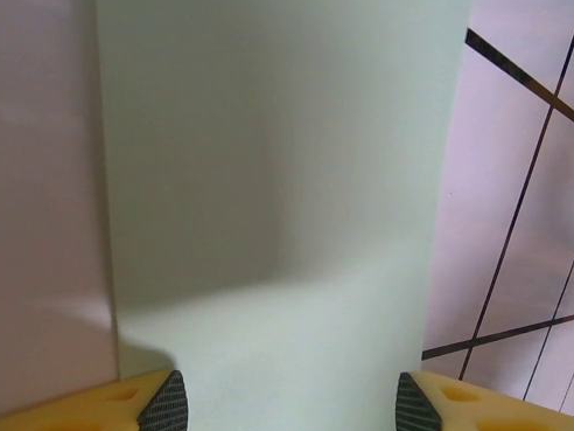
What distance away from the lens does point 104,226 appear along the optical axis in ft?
0.24

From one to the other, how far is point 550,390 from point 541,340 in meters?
0.07

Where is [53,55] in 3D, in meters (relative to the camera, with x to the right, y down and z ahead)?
(-0.032, -0.022, 0.063)

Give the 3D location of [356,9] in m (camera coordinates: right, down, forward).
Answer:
(0.014, -0.043, 0.097)

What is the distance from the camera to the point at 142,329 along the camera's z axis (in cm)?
8.4

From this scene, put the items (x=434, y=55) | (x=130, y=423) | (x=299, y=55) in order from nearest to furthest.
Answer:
(x=130, y=423) < (x=299, y=55) < (x=434, y=55)

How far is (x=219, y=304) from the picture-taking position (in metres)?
0.09

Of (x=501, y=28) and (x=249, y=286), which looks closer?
(x=249, y=286)

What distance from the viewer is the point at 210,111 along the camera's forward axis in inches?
3.19

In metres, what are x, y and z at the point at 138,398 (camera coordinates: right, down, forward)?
(-0.025, 0.031, 0.076)

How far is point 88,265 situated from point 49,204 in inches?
0.47

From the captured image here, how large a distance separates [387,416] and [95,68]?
14.2 centimetres

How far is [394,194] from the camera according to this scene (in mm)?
124

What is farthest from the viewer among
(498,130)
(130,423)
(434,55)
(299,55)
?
(498,130)

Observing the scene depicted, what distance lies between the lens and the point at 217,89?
8.1cm

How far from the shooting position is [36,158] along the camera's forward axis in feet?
0.21

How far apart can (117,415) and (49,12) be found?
5.9cm

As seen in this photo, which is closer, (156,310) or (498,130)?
(156,310)

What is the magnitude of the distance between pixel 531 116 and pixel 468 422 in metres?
0.13

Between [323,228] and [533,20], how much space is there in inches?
4.05

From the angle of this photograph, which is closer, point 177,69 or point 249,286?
point 177,69

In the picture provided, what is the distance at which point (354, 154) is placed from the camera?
0.356 feet

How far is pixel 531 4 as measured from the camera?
0.470 feet
